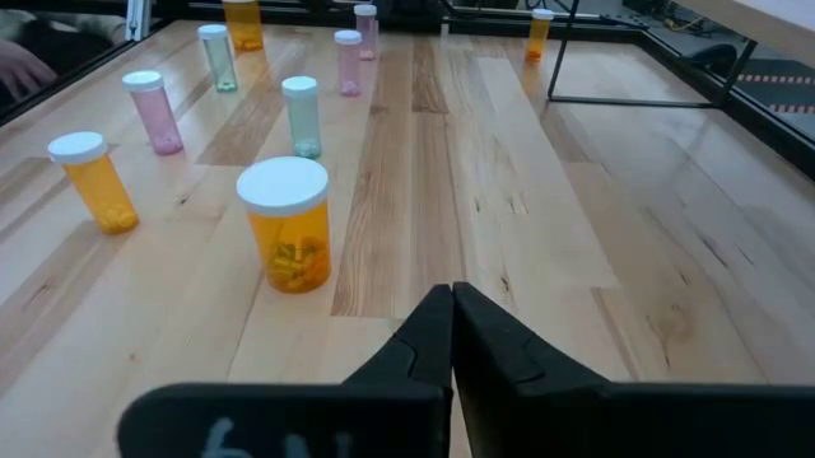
Assuming grippers parked at each side edge of the image and the closer one picks things up, will the left gripper pick up the small orange bottle at (284, 183)?
Options: yes | no
Answer: yes
To hold on to the small orange bottle at (284, 183) with a single half-width crop, which side should I cut away, right or left?
Options: left | right
Answer: right
Scanning this photo from bottom to top, which do you reach first, the pale green medicine bottle at (298, 84) or the small orange bottle at (284, 183)?
Options: the small orange bottle | the pale green medicine bottle
Answer: the small orange bottle
